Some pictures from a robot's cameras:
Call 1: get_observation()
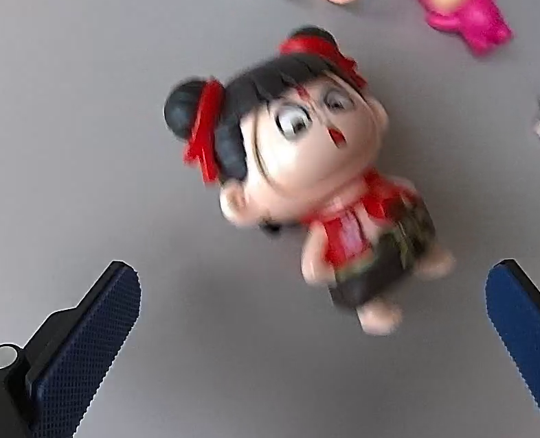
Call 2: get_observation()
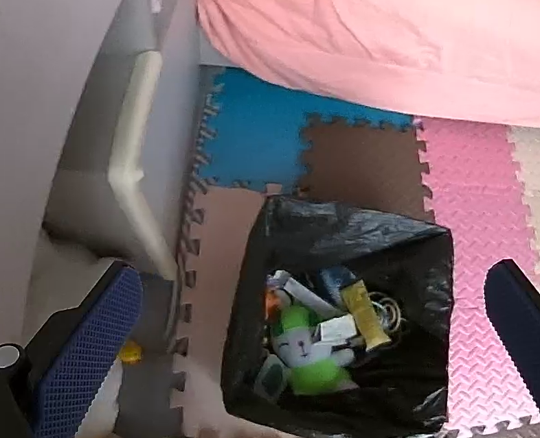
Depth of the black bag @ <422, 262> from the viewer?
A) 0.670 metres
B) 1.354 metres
A

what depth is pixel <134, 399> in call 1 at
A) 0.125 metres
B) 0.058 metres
A

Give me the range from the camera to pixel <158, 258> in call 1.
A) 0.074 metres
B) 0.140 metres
B

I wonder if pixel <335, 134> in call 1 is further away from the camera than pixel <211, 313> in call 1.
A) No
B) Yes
A

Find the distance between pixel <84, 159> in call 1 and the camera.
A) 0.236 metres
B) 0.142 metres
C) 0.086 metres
B

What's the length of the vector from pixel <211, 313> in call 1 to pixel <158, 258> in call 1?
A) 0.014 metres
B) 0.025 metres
B

